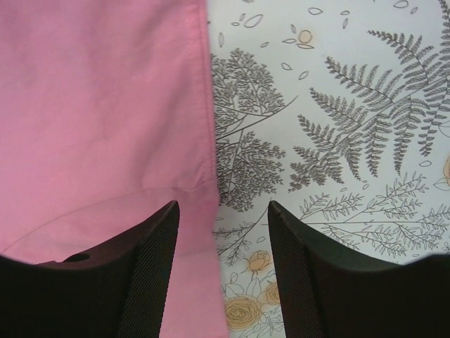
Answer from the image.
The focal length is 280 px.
the pink cloth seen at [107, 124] offset from the fingertips along pointing direction ... 48 mm
the pink cloth lateral side relative to the gripper ... left
